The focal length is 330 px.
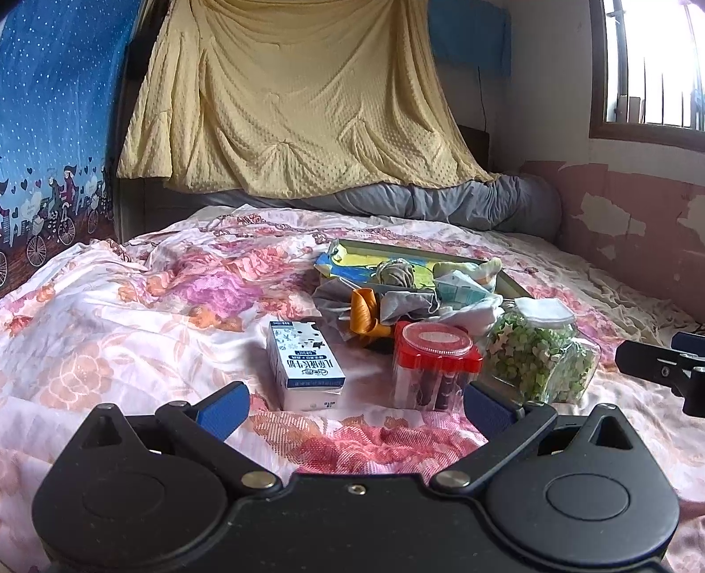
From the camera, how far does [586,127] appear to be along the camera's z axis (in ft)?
3.61

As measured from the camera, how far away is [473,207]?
1.32m

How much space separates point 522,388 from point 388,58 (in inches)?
68.98

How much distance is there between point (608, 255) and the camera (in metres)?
1.03

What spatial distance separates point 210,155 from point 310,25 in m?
0.91

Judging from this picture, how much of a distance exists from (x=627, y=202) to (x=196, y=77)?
72.52 inches

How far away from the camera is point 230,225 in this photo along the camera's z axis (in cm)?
89.2

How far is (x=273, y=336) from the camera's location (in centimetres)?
32.7

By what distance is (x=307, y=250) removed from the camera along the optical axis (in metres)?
0.72

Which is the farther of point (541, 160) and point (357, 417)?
point (541, 160)

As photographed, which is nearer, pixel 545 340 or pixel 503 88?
pixel 545 340

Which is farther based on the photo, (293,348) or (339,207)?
(339,207)

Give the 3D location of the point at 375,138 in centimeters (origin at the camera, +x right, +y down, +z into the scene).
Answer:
(10.1, -66.1, 138.0)

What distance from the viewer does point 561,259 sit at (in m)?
1.00

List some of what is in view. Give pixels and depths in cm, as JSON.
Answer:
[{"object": "bed", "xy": [131, 318], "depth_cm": 26.0}, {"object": "milk carton", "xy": [304, 367], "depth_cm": 28.5}, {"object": "shallow tray", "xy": [513, 282], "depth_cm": 59.1}]

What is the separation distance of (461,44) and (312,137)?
1.29 meters

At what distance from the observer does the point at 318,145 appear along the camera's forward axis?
1.30m

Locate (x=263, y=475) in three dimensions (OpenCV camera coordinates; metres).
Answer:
(-0.019, 0.039, 0.060)
